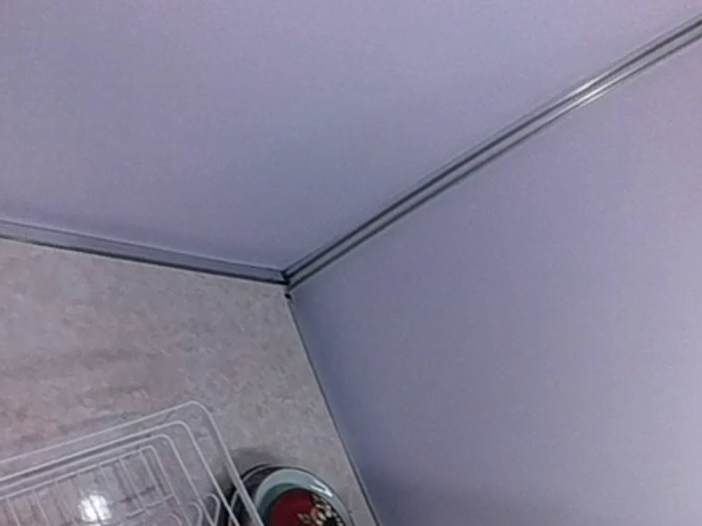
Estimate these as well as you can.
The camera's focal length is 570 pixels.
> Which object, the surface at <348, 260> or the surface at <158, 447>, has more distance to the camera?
the surface at <348, 260>
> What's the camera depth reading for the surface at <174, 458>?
~25.4 in
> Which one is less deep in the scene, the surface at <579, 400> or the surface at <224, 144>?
the surface at <224, 144>
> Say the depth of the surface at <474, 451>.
~35.3 in
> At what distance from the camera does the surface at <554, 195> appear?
~35.0 in
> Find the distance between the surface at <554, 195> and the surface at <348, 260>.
~15.9 in
